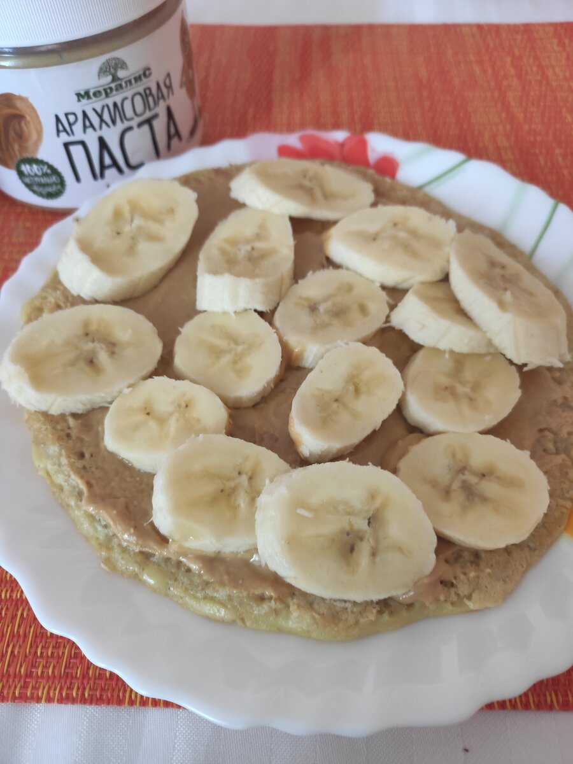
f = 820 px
Would a 8 cm slot accommodate the banana slice at (344, 531) widthwise? Return JSON.

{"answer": true}

please estimate depth for the banana slice at (344, 531)
I need it in centimetres. Return JSON.

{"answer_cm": 20.7}

